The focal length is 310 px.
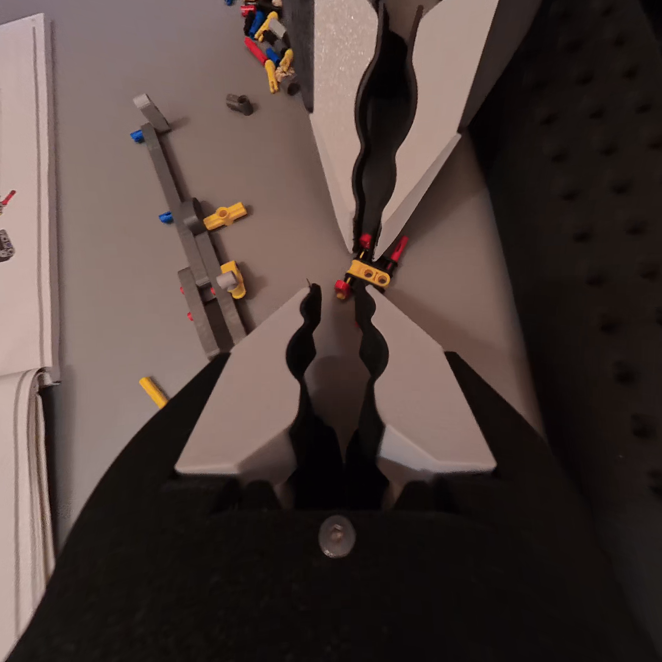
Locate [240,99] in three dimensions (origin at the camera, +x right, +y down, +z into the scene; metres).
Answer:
(-0.055, -0.145, 0.188)

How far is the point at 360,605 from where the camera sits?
0.043 meters

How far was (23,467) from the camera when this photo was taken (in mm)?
154

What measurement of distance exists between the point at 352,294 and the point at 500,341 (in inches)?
3.12

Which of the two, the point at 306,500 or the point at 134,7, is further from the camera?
the point at 134,7

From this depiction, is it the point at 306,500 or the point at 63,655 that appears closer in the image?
the point at 63,655

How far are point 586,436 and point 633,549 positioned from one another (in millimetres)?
41

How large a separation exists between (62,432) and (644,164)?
0.322m

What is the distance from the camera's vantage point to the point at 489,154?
0.528ft

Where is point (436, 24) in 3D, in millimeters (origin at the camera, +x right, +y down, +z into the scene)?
(38, -109, 103)

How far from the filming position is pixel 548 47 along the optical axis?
0.508 ft

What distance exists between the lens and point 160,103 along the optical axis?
0.669 ft

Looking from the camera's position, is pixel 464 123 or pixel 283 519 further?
pixel 464 123

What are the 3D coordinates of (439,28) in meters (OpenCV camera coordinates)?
(0.039, -0.107, 0.104)

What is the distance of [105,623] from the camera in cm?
4.3

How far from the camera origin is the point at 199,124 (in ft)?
0.647

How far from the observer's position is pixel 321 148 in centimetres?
13.4

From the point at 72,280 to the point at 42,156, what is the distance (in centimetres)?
9.0

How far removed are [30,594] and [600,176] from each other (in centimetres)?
32.8

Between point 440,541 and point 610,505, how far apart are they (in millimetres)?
121

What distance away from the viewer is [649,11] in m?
0.187

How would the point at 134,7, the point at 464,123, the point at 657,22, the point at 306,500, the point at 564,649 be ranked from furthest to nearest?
the point at 134,7 → the point at 657,22 → the point at 306,500 → the point at 464,123 → the point at 564,649

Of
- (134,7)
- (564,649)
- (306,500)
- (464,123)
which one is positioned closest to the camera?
(564,649)
